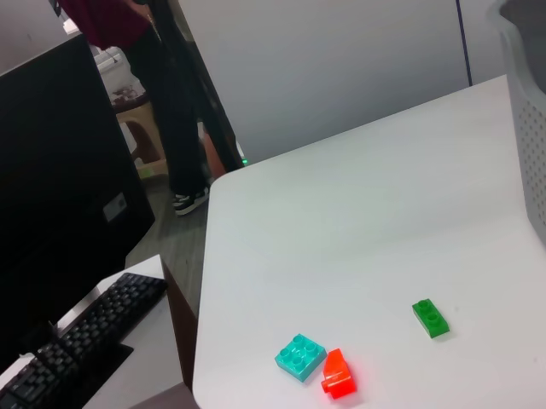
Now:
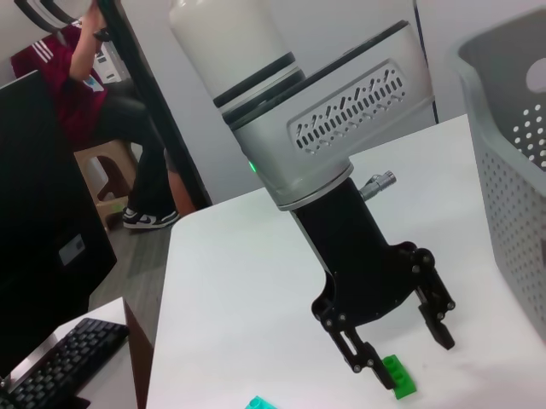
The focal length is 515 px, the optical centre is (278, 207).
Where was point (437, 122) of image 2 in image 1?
[471, 84]
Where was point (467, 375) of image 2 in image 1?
[497, 316]
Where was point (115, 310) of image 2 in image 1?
[153, 266]
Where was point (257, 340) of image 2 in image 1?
[297, 286]
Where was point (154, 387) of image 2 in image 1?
[203, 326]
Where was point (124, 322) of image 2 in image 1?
[162, 277]
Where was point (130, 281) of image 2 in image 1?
[160, 244]
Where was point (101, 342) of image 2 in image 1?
[142, 294]
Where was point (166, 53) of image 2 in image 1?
[205, 16]
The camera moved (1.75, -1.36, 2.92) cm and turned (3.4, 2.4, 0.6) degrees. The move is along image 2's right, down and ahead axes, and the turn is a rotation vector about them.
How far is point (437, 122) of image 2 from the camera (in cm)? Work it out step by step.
In image 1: (471, 84)
Lens distortion: small
Without the rotation = (471, 84) rotated by (-3.4, -2.4, -0.6) degrees = (443, 116)
Disparity in x = 443 - 437 = 6 px, too small to triangulate
Estimated depth: about 79.6 cm
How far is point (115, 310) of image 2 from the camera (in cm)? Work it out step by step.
In image 1: (153, 266)
Lens distortion: small
Without the rotation = (153, 266) rotated by (-3.4, -2.4, -0.6) degrees = (129, 300)
Disparity in x = 129 - 115 = 14 px
Pixels from centre = 129 - 278 = -149 px
Depth = (focal length * move right - pixels from centre * move ahead) / disparity = (515 * 1.75 - (-149) * 2.92) / 14 = (901.25 - (-435.08)) / 14 = 1336.33 / 14 = 95.5 cm
